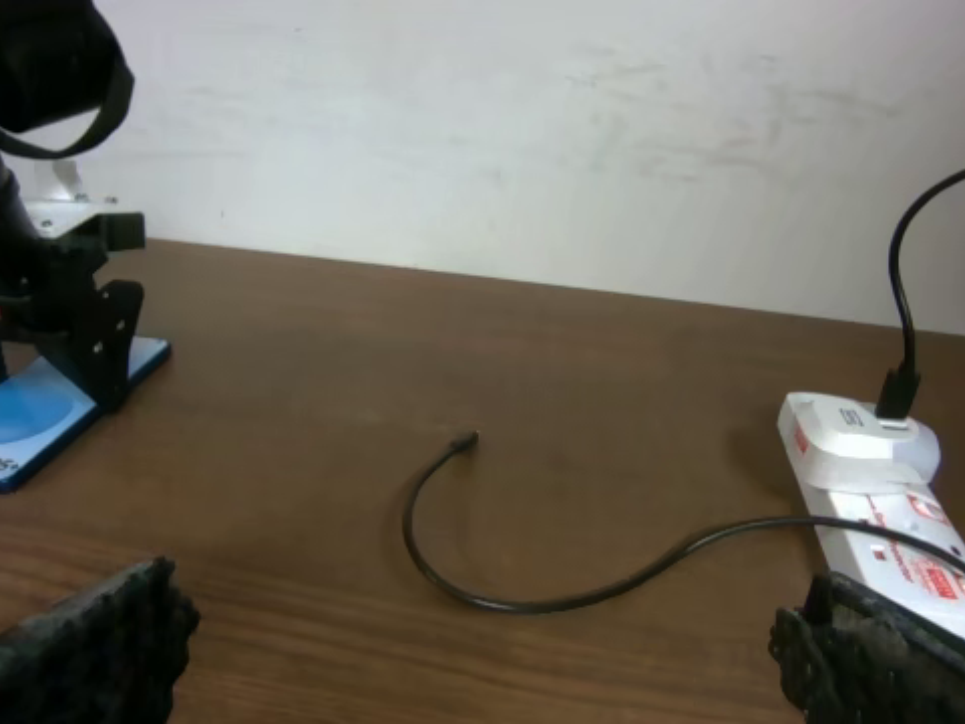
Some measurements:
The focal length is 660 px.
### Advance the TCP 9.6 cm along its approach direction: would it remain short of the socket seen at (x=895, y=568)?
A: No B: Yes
B

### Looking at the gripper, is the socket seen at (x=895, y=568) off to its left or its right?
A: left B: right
B

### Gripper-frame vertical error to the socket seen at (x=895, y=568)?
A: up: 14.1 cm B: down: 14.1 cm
B

